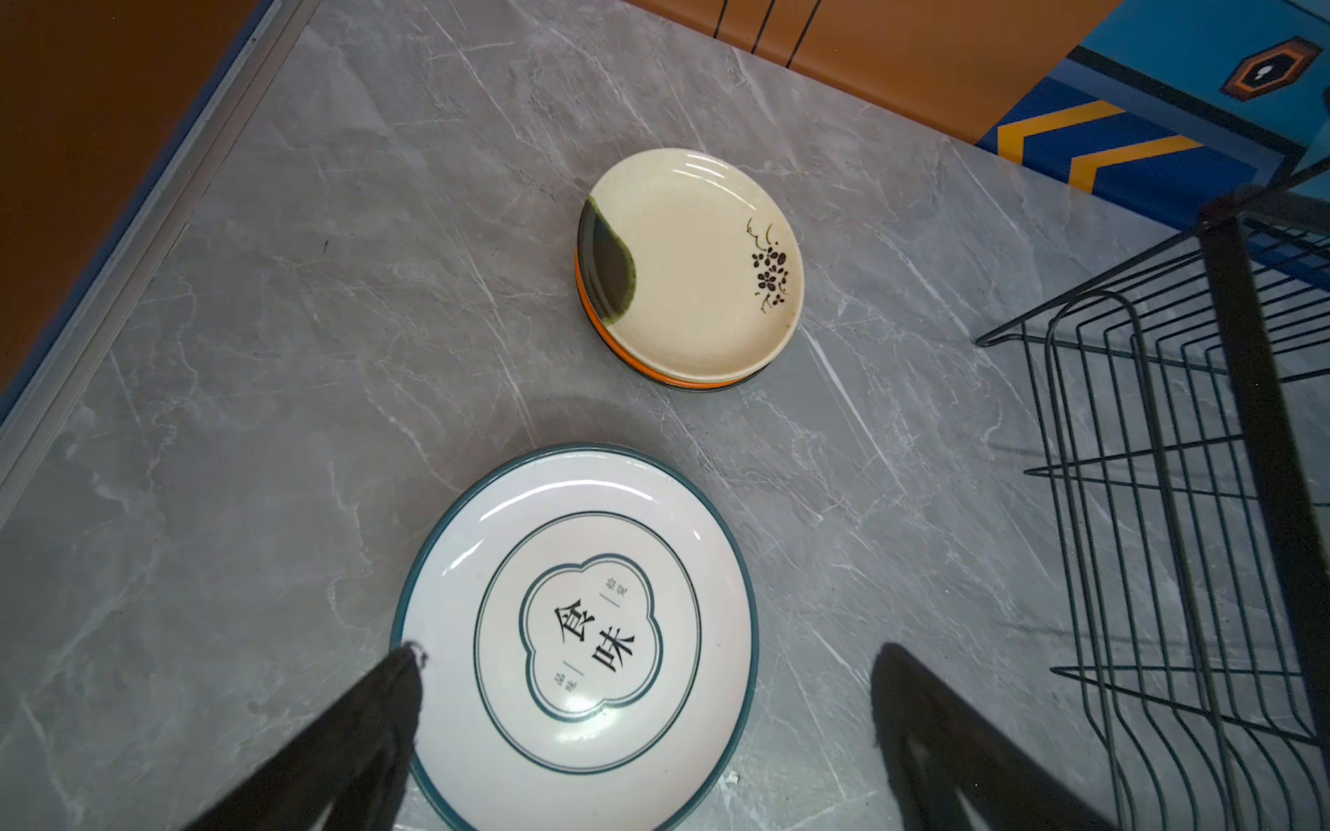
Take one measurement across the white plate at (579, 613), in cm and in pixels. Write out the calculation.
True size ≈ 17.9 cm
Opposite edges: (391, 642), (755, 632)
Size in the image = √((755 - 391)² + (642 - 632)²) = 364 px
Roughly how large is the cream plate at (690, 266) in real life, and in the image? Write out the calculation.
True size ≈ 15.3 cm
Opposite edges: (690, 151), (690, 381)
Size in the image = 381 - 151 = 230 px
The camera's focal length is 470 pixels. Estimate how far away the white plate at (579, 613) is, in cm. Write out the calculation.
Depth = focal length × true size / size in the image = 470 × 17.9 / 364 = 23.1 cm
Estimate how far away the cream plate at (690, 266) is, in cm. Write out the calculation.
Depth = focal length × true size / size in the image = 470 × 15.3 / 230 = 31.3 cm
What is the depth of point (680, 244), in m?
0.322
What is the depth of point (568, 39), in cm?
37.6
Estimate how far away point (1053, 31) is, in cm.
37.0
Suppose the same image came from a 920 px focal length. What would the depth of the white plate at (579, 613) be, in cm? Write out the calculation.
Depth = focal length × true size / size in the image = 920 × 17.9 / 364 = 45.2 cm
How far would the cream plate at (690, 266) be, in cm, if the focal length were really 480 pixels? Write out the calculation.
Depth = focal length × true size / size in the image = 480 × 15.3 / 230 = 31.9 cm
